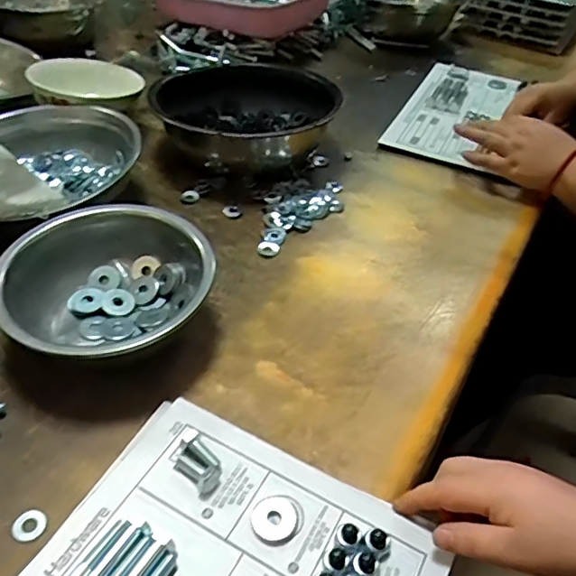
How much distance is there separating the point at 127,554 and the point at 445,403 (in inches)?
10.49

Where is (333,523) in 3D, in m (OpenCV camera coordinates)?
(0.030, 0.155, 0.366)

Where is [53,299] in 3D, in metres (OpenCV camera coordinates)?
(-0.211, 0.010, 0.500)

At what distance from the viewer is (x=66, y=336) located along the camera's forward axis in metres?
0.480

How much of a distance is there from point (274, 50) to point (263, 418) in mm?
762

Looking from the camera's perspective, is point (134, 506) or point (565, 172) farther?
point (565, 172)

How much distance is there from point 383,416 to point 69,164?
0.480 m

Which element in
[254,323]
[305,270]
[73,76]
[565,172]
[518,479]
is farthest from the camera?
[73,76]

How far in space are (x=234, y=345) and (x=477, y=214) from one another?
365 mm

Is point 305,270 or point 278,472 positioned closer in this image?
point 278,472

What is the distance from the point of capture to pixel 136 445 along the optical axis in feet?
1.321

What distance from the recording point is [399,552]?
0.354 meters

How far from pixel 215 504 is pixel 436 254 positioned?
1.212 ft

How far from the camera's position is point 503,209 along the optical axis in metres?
0.696

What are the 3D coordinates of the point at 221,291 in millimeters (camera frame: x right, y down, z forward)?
(-65, 3, 541)

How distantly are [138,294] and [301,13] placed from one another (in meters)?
0.811

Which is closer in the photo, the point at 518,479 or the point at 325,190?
the point at 518,479

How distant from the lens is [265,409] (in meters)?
0.444

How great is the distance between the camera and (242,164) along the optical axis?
2.223ft

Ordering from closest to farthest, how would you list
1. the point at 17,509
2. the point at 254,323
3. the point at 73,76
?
the point at 17,509 → the point at 254,323 → the point at 73,76

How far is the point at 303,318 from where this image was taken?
0.528 m

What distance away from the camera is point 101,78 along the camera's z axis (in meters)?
0.743

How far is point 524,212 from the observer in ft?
2.268
